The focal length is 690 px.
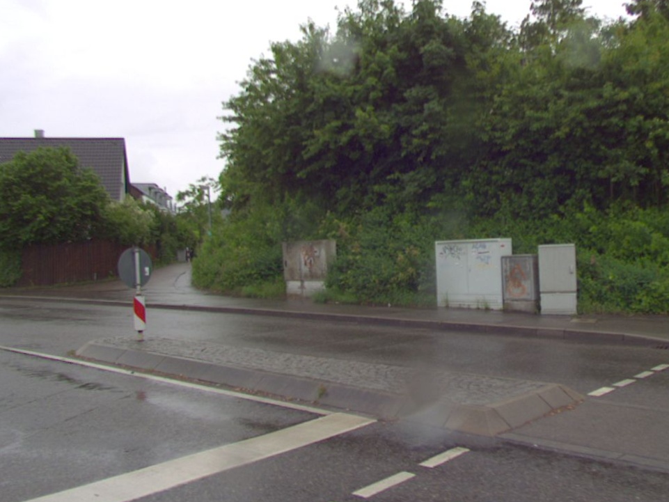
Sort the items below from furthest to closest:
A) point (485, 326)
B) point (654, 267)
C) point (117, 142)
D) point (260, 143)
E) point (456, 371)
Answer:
point (117, 142), point (260, 143), point (456, 371), point (654, 267), point (485, 326)

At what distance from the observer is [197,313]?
1785 centimetres

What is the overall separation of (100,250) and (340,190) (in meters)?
12.6

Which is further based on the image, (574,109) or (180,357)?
(574,109)

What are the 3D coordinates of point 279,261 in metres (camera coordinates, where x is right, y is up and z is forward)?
(-1.61, -0.31, 21.22)

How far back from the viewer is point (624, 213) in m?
17.5

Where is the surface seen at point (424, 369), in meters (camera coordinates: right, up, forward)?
(2.17, -2.75, 16.48)

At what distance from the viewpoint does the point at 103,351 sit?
10095 mm

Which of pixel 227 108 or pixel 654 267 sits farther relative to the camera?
pixel 227 108

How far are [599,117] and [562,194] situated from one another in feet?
7.44

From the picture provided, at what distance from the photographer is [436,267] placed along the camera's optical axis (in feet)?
54.7

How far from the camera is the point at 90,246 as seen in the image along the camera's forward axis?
2992cm

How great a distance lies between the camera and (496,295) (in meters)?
15.2

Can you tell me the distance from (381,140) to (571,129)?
18.5ft

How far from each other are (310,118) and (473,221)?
267 inches

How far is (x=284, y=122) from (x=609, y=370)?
12.2 m

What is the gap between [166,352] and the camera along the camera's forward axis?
9615 mm

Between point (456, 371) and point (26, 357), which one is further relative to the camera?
point (456, 371)

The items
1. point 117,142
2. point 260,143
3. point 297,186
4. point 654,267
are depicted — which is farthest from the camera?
point 117,142

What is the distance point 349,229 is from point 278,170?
13.3ft

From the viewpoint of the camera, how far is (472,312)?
15.6m

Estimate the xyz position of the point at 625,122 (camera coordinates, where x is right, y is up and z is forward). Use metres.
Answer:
(7.10, 3.06, 16.31)

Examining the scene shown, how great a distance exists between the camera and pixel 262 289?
2092 centimetres
